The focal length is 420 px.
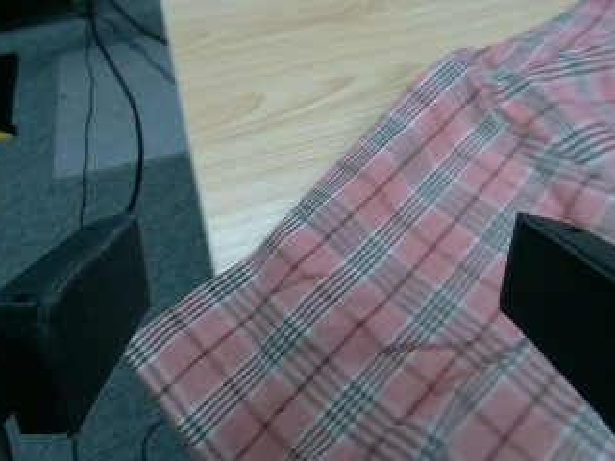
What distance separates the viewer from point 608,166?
0.172 m

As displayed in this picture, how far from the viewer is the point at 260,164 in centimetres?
19.7

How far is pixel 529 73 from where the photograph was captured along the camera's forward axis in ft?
0.659

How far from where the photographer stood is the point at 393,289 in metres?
0.166

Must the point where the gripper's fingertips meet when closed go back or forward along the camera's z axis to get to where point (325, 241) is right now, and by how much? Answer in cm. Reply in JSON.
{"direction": "forward", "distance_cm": 5.7}

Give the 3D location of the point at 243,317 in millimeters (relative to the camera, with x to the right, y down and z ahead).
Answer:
(-25, 33, 159)

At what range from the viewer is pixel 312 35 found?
0.246 meters

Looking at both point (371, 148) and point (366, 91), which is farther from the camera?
point (366, 91)

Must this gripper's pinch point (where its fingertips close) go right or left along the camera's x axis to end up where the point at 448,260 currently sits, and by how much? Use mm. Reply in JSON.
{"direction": "right", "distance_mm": 52}

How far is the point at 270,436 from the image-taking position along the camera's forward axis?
0.454ft

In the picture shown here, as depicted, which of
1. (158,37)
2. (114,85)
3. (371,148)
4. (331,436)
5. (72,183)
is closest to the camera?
(331,436)

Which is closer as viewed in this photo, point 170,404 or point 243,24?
point 170,404

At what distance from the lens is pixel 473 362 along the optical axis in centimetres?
15.2

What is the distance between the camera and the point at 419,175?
0.584 feet

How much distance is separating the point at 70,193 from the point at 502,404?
108.9cm

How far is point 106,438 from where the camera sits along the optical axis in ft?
2.437

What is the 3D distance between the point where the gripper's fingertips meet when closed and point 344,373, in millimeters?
57

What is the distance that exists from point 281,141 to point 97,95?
46.92 inches

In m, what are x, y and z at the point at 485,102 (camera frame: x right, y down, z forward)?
(0.082, -0.059, 0.196)

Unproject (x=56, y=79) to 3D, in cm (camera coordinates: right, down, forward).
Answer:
(-75.4, -45.3, 121.4)

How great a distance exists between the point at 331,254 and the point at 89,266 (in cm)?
10.9

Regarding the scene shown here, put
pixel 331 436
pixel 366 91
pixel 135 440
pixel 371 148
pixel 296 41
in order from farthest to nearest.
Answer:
pixel 135 440, pixel 296 41, pixel 366 91, pixel 371 148, pixel 331 436

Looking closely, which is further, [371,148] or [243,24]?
[243,24]

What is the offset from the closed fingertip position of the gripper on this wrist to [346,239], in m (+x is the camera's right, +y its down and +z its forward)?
(0.011, -0.004, 0.056)

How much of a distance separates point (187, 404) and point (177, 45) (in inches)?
7.86

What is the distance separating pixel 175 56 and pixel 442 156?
0.160m
